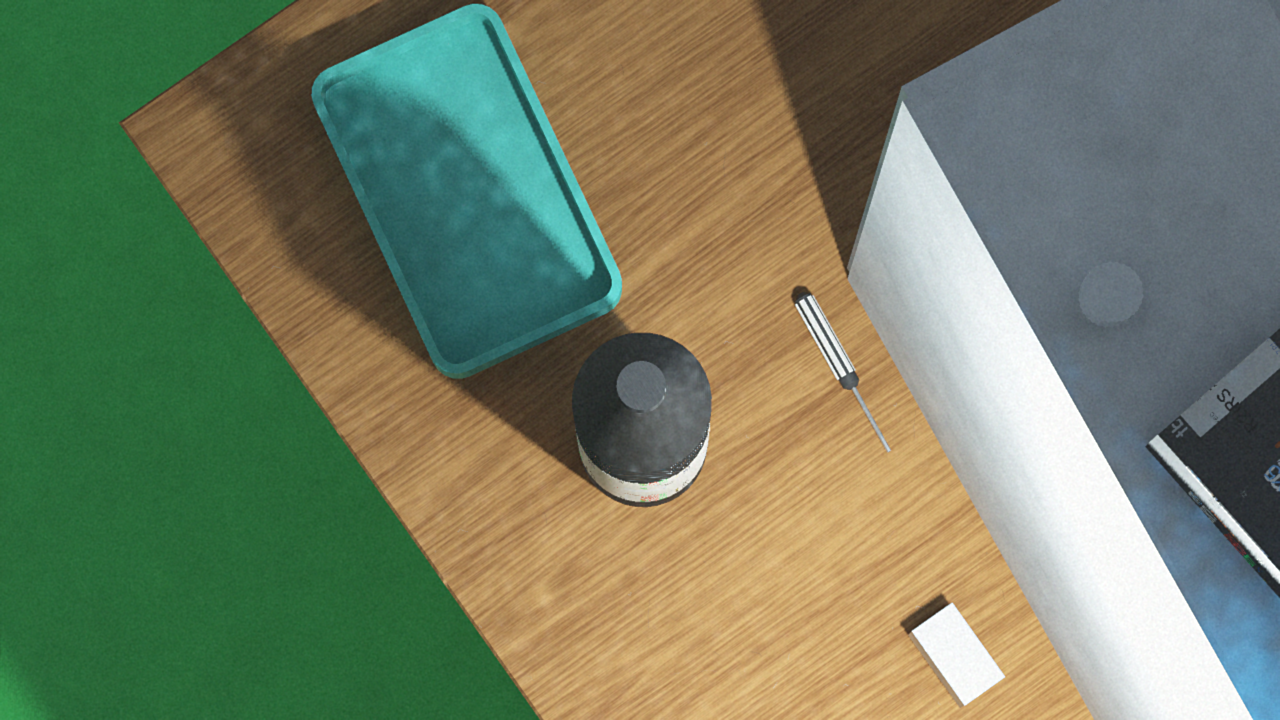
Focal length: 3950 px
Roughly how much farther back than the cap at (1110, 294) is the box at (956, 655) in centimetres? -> 57 centimetres.
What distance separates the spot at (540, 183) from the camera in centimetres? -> 273 centimetres.
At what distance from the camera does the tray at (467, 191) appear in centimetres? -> 273 centimetres.
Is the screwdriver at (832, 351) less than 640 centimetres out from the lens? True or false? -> True.
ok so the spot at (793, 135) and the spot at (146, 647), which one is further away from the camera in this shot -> The spot at (146, 647).
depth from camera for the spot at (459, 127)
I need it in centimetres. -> 273 centimetres.
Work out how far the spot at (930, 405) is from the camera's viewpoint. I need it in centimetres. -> 265 centimetres.
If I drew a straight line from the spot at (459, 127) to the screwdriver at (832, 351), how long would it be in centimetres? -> 30 centimetres.
